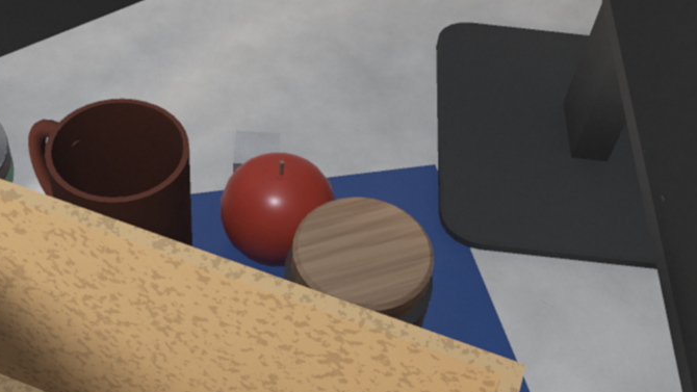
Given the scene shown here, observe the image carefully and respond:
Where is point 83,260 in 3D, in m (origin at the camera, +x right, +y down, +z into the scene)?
(-0.111, 0.027, 0.386)

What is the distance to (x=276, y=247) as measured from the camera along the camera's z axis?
534 millimetres

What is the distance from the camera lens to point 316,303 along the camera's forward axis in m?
0.35

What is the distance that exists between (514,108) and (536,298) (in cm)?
15.7

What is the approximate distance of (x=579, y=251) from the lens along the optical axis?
59.4 cm

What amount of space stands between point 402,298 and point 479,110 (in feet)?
0.99

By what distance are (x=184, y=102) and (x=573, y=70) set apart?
0.29 meters

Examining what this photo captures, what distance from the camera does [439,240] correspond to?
60.0cm

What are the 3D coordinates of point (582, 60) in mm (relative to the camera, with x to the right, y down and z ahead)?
(160, -93, 646)

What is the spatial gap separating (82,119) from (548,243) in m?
0.30

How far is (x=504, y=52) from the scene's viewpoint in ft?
2.34

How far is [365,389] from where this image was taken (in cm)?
38.3

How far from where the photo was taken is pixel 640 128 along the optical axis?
0.49 metres

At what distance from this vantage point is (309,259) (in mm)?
400

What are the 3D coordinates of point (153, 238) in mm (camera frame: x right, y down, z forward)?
(-77, 17, 366)

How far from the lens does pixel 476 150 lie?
2.106 feet
